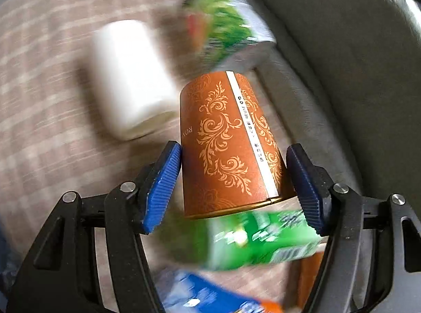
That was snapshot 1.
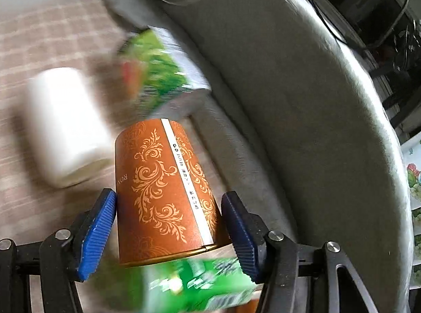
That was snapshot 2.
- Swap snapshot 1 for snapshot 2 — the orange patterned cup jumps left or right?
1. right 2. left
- 2
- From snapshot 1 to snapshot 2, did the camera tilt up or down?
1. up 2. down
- 1
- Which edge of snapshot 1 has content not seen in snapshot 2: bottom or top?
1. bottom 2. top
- 1
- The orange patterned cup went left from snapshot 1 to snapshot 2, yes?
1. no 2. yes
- 2
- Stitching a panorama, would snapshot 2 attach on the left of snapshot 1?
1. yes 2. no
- 2
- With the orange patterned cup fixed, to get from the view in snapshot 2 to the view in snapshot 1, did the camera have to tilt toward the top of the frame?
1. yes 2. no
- 2
